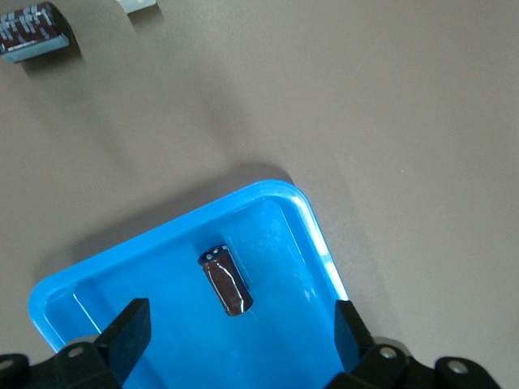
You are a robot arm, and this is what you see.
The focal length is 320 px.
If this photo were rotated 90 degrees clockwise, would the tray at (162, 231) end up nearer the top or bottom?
top
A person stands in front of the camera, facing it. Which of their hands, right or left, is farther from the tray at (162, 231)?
left
